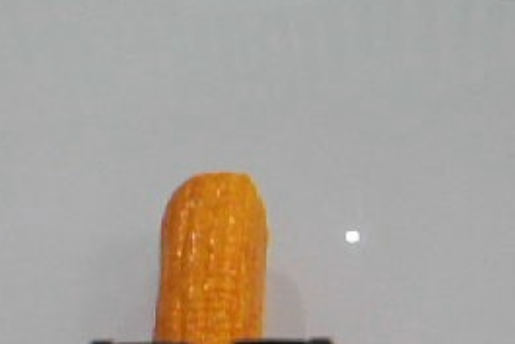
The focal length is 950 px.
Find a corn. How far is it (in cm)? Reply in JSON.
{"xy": [214, 234], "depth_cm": 36.5}
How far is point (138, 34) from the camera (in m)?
0.658
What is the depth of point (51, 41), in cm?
66.4
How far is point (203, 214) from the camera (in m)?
0.374
